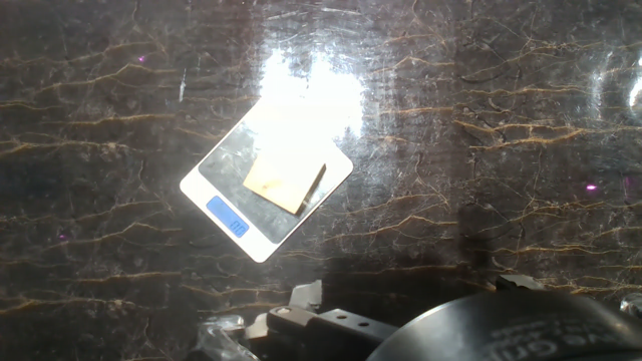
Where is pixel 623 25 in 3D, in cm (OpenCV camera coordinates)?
(27.3, -14.6, 42.0)

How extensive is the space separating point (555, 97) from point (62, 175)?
0.46 m

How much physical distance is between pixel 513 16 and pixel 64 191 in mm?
446

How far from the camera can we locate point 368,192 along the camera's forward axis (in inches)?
16.69

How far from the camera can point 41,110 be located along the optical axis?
1.389 feet

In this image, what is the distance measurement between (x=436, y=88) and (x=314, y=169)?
0.496 ft

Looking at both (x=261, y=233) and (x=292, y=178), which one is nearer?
(x=292, y=178)

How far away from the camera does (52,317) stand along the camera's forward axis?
0.43 metres

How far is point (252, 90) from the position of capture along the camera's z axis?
16.63 inches

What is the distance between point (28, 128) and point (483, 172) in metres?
0.42

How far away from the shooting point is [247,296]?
42.7cm

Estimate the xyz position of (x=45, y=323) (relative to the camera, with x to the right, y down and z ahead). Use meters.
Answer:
(-0.267, 0.132, 0.430)

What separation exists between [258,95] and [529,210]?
273mm

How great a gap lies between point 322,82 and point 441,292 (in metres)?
0.23

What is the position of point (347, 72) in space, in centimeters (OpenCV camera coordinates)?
(1.8, -10.3, 42.2)

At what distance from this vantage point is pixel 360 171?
42.4 centimetres

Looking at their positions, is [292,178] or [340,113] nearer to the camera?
[292,178]

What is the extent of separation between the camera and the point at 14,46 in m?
0.42

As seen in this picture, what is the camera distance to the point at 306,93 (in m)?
0.42

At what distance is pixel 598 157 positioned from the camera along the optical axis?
423 mm

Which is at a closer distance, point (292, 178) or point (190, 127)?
point (292, 178)
